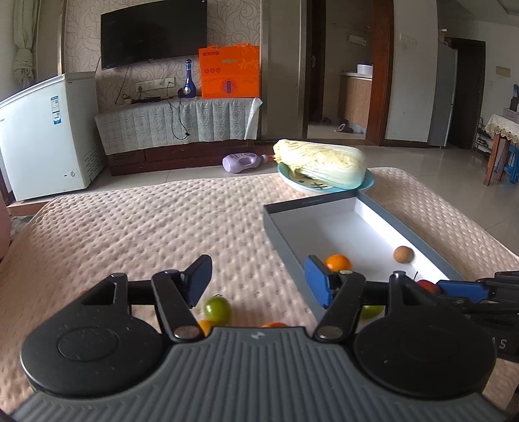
Prompt: Which object has the greater depth, the cabbage or the green fruit near (217, 308)?
Response: cabbage

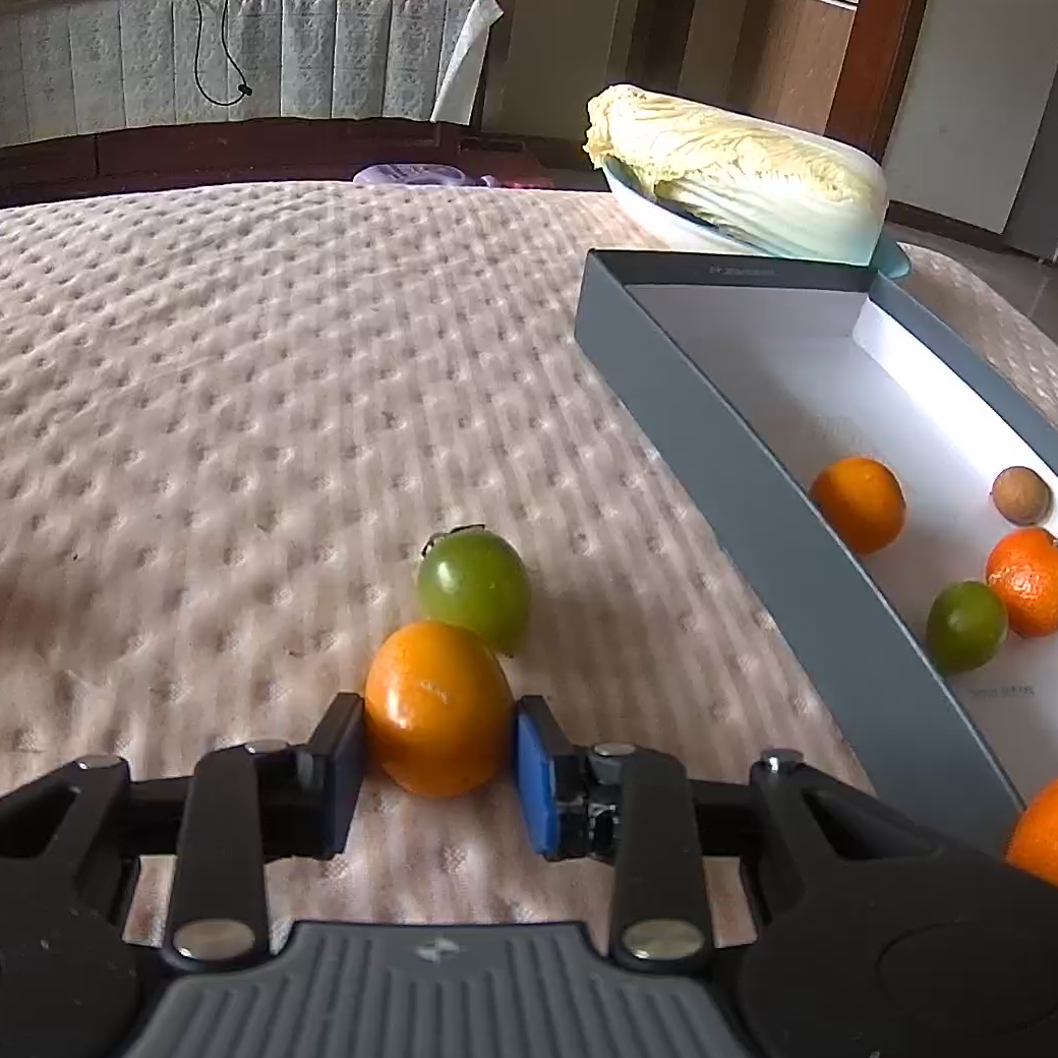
Prompt: Which object has the greater depth, the quilted bed cover near (190, 428) or the smooth yellow-orange fruit near (433, 690)?
Response: quilted bed cover

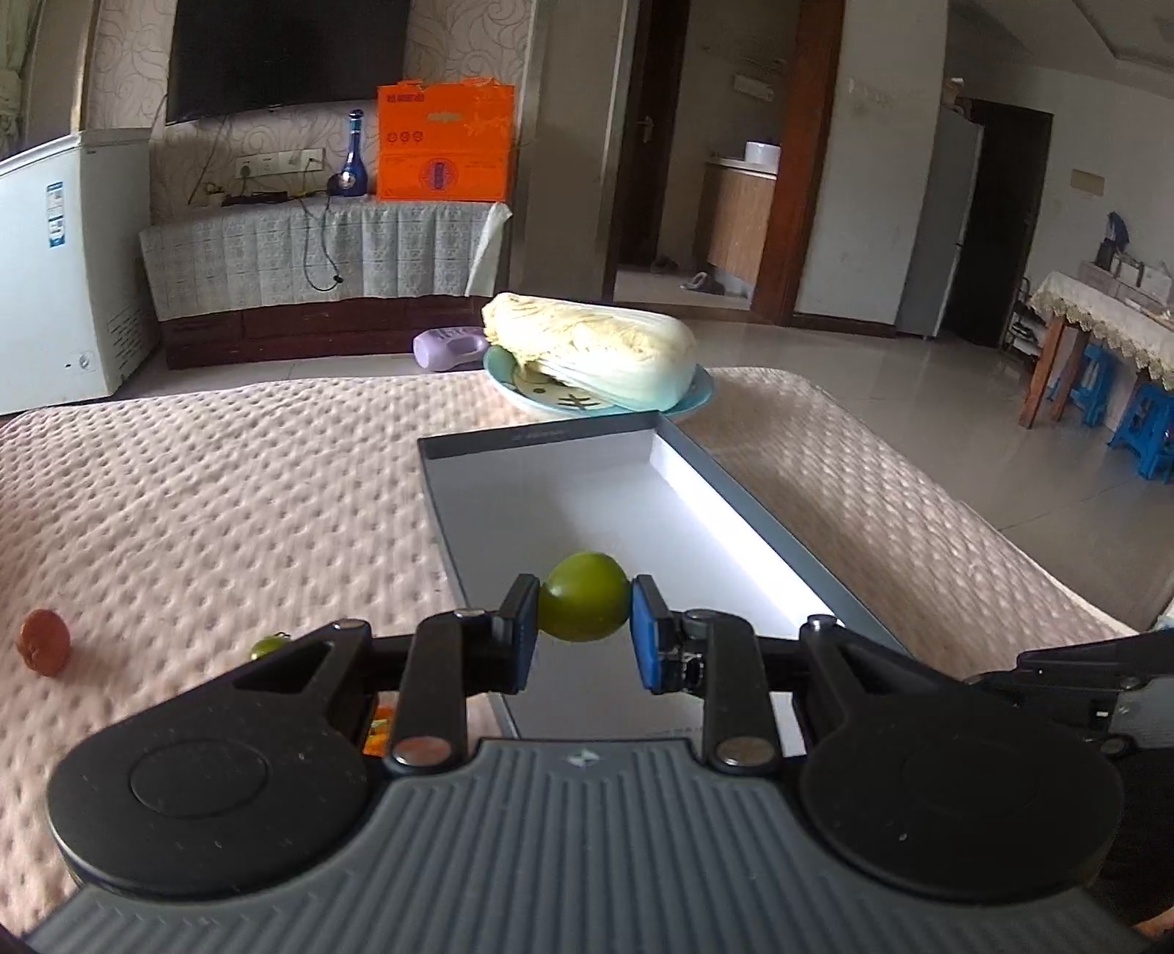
Prompt: Which object has the greater depth, the whole napa cabbage or the green fruit near (585, 597)?
Response: whole napa cabbage

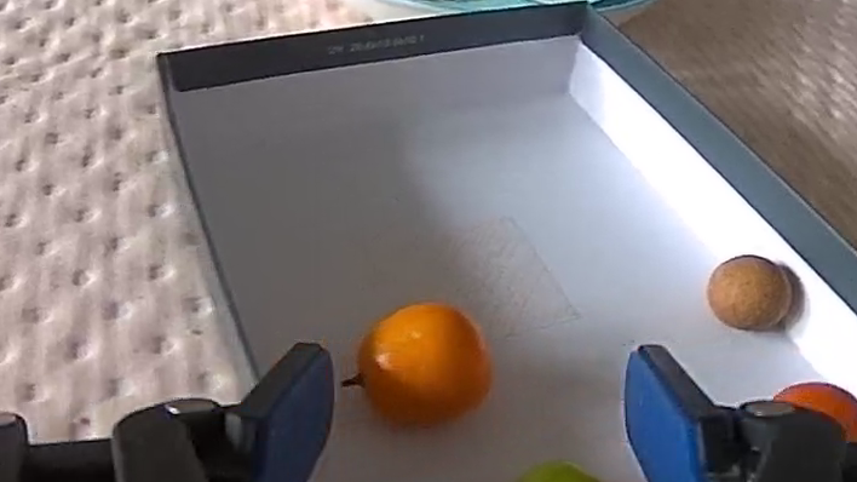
Prompt: Which object has the greater depth, the small orange fruit near (425, 359) or the shallow box near (513, 167)?
Response: shallow box

